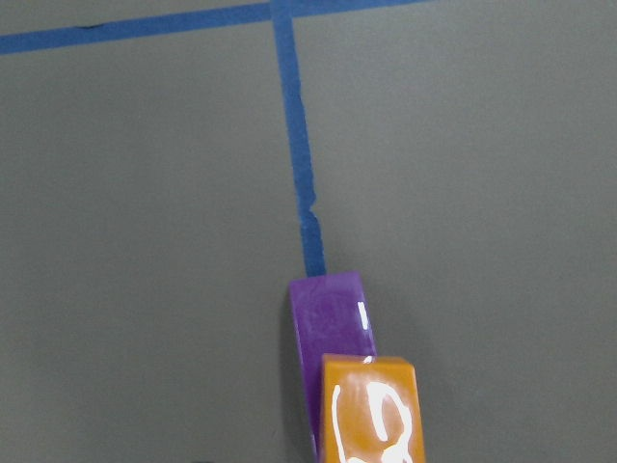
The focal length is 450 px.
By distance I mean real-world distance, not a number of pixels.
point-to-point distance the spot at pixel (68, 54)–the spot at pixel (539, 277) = 26 cm
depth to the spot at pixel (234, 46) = 22 cm
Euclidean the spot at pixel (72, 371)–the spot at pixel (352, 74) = 19 cm
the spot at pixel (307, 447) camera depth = 20 cm
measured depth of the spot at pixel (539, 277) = 21 cm
